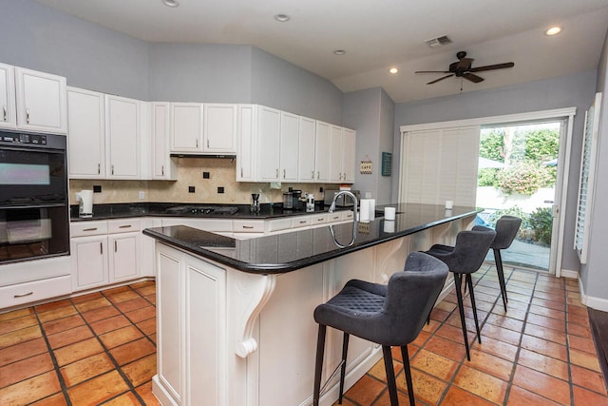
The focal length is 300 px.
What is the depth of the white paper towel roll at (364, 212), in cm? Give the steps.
Opposite edges: (364, 198), (364, 222)
Real size ~ 18.8 cm
Size in the image = 222 - 198 = 24 px
Depth = focal length * real size / size in the image = 300 * 18.8 / 24 = 235.0 cm
